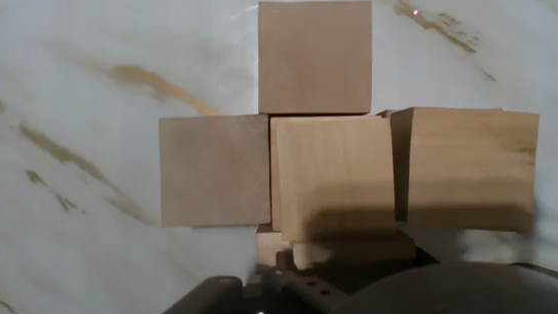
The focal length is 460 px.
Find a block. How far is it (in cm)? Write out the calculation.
Pixel: (314, 32)
Edges: (259, 57), (371, 57)
Size in the image = 371 − 259 = 112 px
Physical size ≈ 5.8 cm
Distance = focal length × physical size / size in the image = 460 × 5.8 / 112 = 23.8 cm
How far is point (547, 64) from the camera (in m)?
0.293
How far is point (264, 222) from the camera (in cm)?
23.9
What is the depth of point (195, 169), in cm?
24.0
